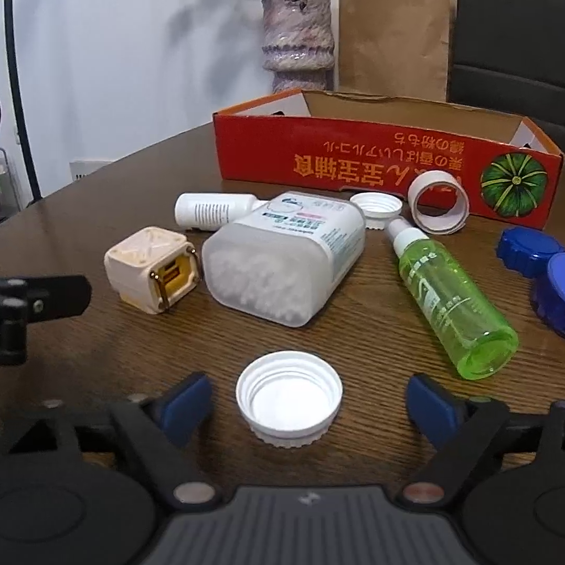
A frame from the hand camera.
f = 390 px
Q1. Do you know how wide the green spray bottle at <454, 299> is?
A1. Approx. 3 cm.

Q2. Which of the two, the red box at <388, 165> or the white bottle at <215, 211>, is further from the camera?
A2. The red box.

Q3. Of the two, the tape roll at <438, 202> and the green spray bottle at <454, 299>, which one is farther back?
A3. The tape roll.

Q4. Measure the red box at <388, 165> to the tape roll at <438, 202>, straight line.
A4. Approx. 6 cm.

